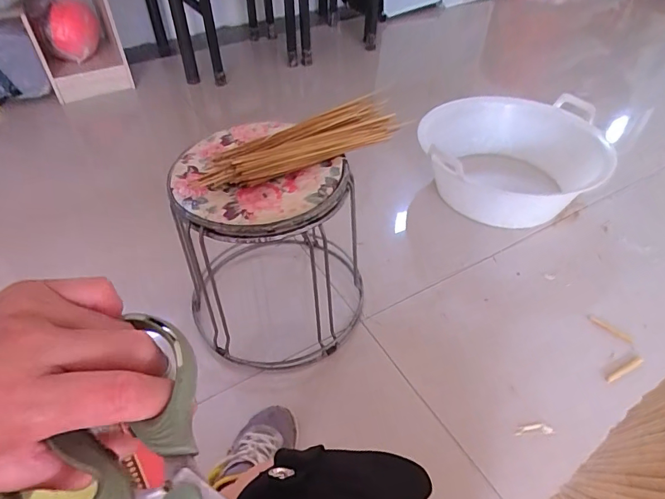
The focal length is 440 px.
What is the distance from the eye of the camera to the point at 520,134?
51.98 inches

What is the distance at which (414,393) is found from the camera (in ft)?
2.638

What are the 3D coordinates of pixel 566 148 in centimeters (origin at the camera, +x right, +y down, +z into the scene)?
(69.0, -29.9, 130.1)

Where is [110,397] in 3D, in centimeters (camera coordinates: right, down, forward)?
(-9.0, 6.0, 17.9)

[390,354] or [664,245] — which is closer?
[390,354]

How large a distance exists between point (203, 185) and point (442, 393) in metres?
0.548

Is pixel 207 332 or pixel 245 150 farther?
pixel 207 332

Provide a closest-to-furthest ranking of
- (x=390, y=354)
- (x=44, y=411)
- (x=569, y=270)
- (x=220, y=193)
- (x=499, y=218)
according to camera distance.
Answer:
(x=44, y=411) < (x=220, y=193) < (x=390, y=354) < (x=569, y=270) < (x=499, y=218)

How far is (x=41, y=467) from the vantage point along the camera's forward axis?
19.4 centimetres

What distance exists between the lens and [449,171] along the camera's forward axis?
1.077 meters

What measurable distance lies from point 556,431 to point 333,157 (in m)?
0.593

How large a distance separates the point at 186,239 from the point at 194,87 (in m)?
1.415

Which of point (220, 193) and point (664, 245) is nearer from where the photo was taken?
point (220, 193)

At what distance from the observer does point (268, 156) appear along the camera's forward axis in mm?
694

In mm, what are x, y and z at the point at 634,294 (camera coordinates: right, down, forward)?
(658, 99, 960)

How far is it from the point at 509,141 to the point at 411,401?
88.5cm

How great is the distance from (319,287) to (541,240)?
0.585 meters

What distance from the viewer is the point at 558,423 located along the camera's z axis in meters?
0.750

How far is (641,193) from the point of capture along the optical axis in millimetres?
1274

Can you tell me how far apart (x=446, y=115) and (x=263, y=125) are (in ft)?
2.253

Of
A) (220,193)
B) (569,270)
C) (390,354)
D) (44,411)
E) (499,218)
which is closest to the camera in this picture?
(44,411)

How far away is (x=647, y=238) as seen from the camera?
1.121m

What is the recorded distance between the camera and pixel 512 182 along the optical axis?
135.7cm
